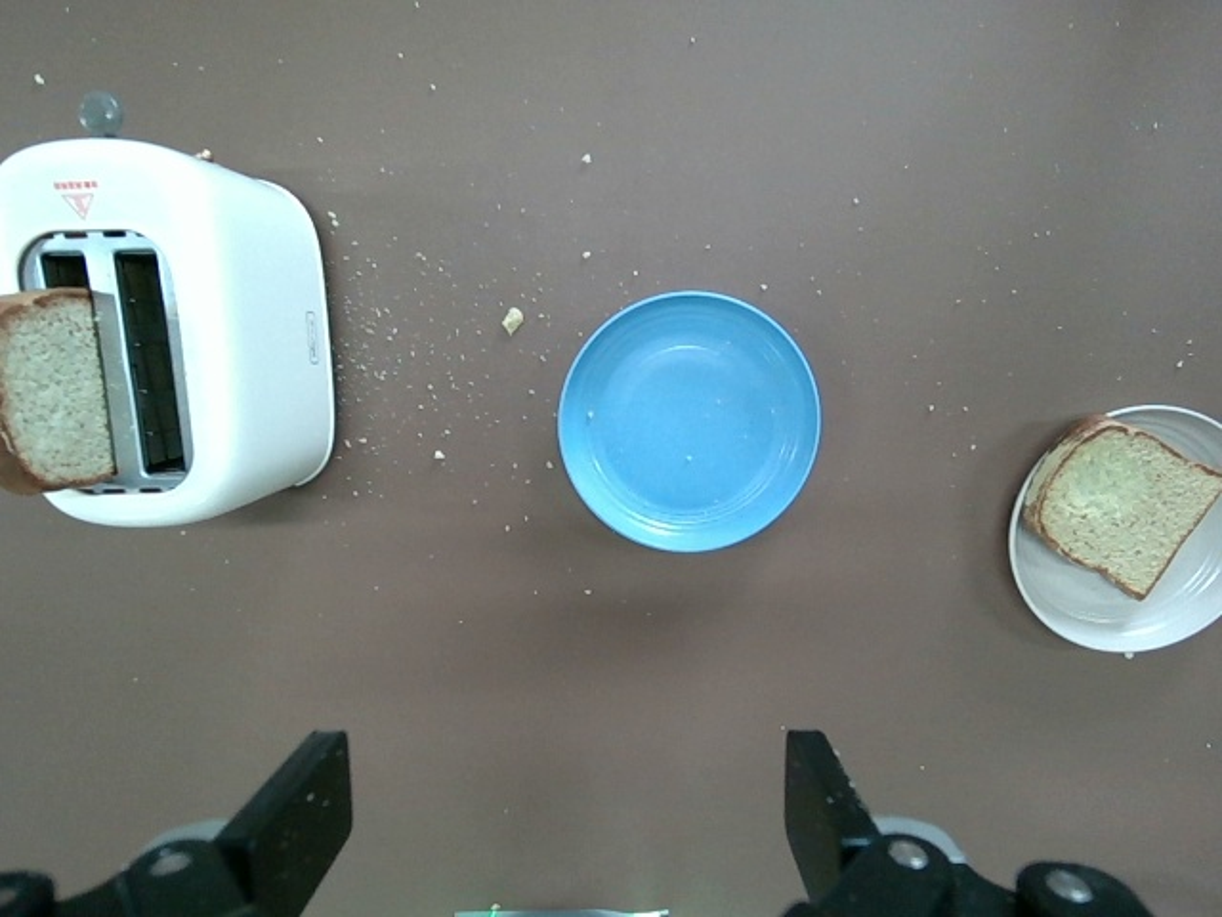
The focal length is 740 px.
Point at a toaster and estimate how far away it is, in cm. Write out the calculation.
Location: (197, 256)
Edges: (150, 144), (182, 523)
Size in pixels = √((182 - 150)² + (523 - 144)²) = 380 px
Physical size ≈ 21.5 cm
Depth = focal length × physical size / size in pixels = 740 × 21.5 / 380 = 41.9 cm
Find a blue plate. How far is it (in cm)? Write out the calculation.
Location: (690, 400)
Edges: (596, 514), (781, 329)
Size in pixels = √((781 - 596)² + (514 - 329)²) = 262 px
Physical size ≈ 19.7 cm
Depth = focal length × physical size / size in pixels = 740 × 19.7 / 262 = 55.6 cm
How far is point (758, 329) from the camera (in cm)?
55.2
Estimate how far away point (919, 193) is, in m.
0.549
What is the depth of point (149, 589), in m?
0.618
